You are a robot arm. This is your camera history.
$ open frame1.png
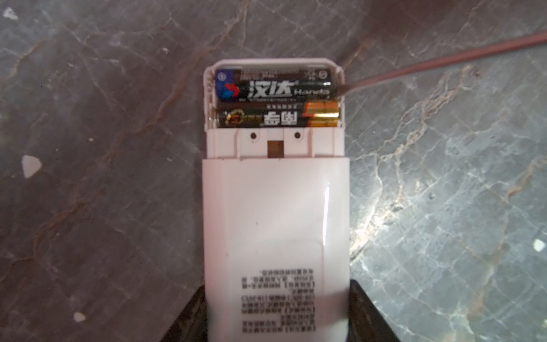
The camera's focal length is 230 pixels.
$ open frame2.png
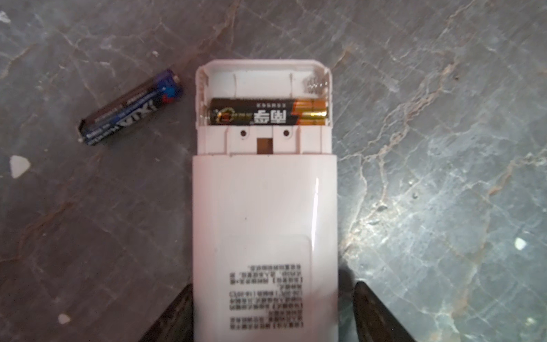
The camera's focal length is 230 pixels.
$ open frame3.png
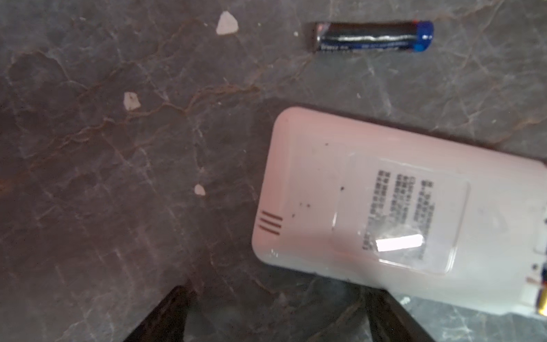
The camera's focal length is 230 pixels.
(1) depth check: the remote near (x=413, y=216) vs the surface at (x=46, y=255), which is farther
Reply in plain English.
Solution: Looking at the remote near (x=413, y=216) and the surface at (x=46, y=255), the one further back is the surface at (x=46, y=255).
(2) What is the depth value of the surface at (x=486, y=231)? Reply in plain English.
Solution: The surface at (x=486, y=231) lies at roughly 80 millimeters from the camera.
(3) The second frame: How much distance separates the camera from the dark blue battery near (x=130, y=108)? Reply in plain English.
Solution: The distance from the camera to the dark blue battery near (x=130, y=108) comes out to 91 millimeters.
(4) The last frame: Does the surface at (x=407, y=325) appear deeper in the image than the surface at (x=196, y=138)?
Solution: No
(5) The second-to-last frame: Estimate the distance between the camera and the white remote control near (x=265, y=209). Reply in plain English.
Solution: The distance from the camera to the white remote control near (x=265, y=209) is 82 millimeters.
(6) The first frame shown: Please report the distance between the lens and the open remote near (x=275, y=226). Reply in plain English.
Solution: The open remote near (x=275, y=226) is at a depth of 81 millimeters.
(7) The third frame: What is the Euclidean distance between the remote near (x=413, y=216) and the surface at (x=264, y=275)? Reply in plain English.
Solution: Straight-line distance, the remote near (x=413, y=216) to the surface at (x=264, y=275): 61 millimeters.
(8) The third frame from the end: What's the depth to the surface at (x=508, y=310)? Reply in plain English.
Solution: The distance between the lens and the surface at (x=508, y=310) is 98 millimeters.
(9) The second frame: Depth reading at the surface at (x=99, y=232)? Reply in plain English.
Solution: The distance from the camera to the surface at (x=99, y=232) comes out to 100 millimeters.
